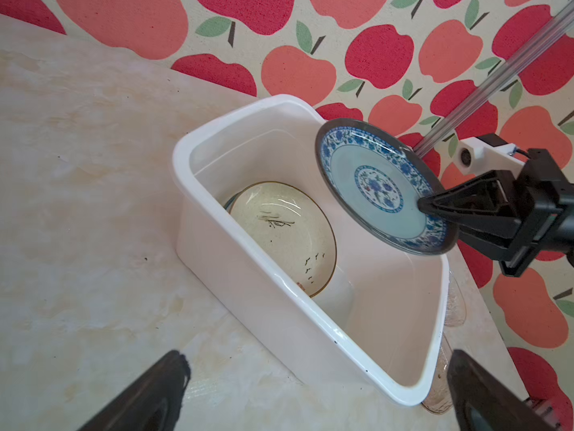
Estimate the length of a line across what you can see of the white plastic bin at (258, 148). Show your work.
Real size ~ 32.7 cm
Edge pixels: (198, 128), (429, 388)
Size in the image = sqrt((429 - 198)**2 + (388 - 128)**2) = 348 px
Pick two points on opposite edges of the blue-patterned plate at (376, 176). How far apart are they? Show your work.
Real size ~ 15.1 cm
Edge pixels: (323, 124), (448, 250)
Size in the image = sqrt((448 - 323)**2 + (250 - 124)**2) = 177 px
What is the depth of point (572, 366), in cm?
61.8
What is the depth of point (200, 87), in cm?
55.6
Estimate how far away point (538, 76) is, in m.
0.712
